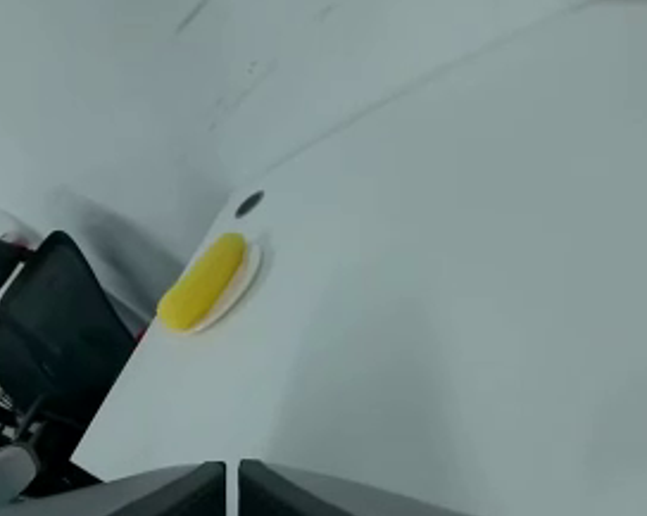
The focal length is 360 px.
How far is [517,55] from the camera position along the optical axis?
43.2 centimetres

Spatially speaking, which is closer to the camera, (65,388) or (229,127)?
(229,127)

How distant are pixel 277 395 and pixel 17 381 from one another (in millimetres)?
1673

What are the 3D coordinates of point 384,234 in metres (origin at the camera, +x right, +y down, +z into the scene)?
(0.057, -0.022, 0.344)

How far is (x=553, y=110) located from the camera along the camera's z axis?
31.7 centimetres

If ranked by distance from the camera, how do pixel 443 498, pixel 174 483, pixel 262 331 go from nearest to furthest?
pixel 174 483
pixel 443 498
pixel 262 331

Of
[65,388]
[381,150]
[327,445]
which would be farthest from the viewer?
[65,388]

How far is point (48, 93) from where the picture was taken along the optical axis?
0.673 metres

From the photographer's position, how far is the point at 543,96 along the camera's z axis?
1.117 ft

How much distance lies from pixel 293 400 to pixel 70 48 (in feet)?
2.700

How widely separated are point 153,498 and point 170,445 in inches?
10.68

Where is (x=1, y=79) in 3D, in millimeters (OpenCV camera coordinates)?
(-800, -496, 650)

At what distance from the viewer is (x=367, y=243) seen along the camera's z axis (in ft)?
1.141

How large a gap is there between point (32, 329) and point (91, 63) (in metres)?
0.951

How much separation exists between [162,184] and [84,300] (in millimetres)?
465

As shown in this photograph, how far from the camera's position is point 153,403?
0.362m

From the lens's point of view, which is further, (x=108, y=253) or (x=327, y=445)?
(x=108, y=253)

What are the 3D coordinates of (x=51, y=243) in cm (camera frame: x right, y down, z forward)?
(-79.2, -5.6, 86.4)

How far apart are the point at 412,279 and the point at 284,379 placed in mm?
127

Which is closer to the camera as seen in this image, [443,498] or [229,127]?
[443,498]

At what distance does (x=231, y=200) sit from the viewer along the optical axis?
752mm

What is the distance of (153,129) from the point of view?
0.714 metres

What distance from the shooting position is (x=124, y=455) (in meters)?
0.318
